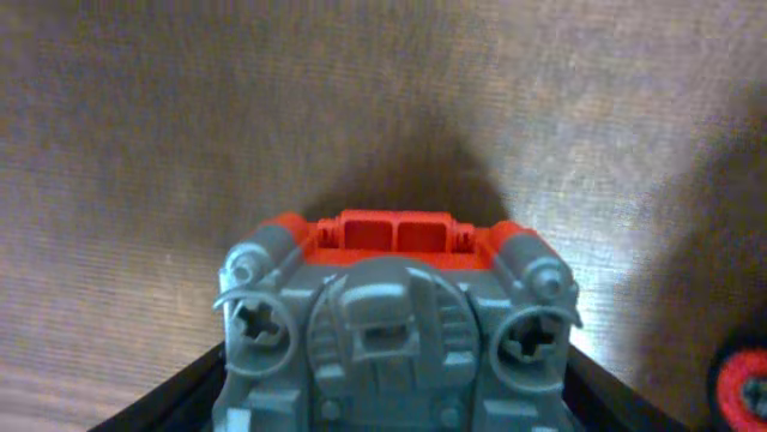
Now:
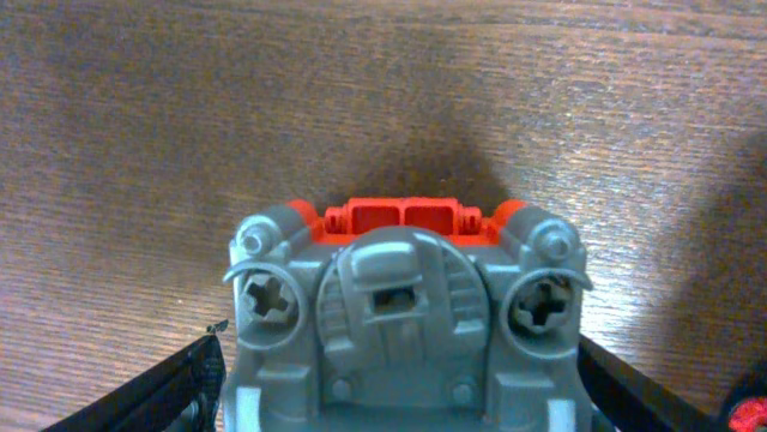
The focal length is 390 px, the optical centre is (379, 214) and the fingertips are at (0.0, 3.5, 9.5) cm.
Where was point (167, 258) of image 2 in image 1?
[153, 214]
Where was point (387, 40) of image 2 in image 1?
out of view
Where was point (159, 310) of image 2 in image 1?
[148, 270]
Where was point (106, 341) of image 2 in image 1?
[94, 299]
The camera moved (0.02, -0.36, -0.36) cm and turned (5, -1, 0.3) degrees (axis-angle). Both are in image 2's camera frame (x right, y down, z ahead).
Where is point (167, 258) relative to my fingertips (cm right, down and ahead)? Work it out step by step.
Same point in image 1: (153, 214)
Lens distortion: small
Without the rotation = (153, 214) rotated by (-5, 1, -0.3) degrees = (161, 249)
Shift in y = 249 - 258 = -9 px, too small to triangulate
Estimated depth ≈ 12.1 cm
Right of the camera = (x - centre x) · depth / focal length = (167 - 379) · 12.1 / 390 = -6.6 cm
Down from the camera = (y - centre y) · depth / focal length = (258 - 214) · 12.1 / 390 = 1.4 cm
From the fingertips = (right, down, depth) - fingertips = (-6.6, 1.4, 12.1) - (0.0, 3.5, 9.5) = (-6.6, -2.1, 2.6) cm
Between the fingers? no
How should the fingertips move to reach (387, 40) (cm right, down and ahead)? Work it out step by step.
Same point in image 1: out of view, so can't triangulate
Estimated depth ≈ 10.7 cm
Right of the camera = (x - centre x) · depth / focal length = (387 - 379) · 10.7 / 390 = 0.2 cm
Down from the camera = (y - centre y) · depth / focal length = (40 - 214) · 10.7 / 390 = -4.8 cm
From the fingertips = (right, down, depth) - fingertips = (0.2, -4.8, 10.7) - (0.0, 3.5, 9.5) = (0.2, -8.3, 1.2) cm
Between the fingers? no
